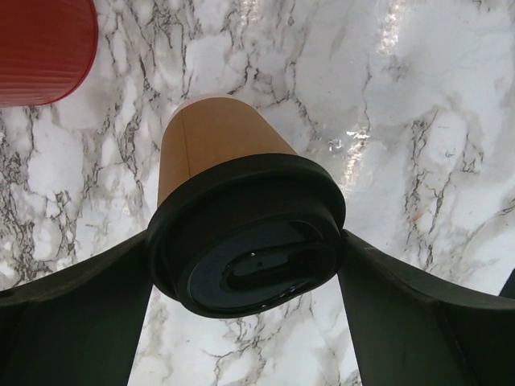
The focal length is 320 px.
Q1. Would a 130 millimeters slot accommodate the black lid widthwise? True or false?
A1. true

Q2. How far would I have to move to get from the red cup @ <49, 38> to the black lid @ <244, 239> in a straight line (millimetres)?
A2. 152 millimeters

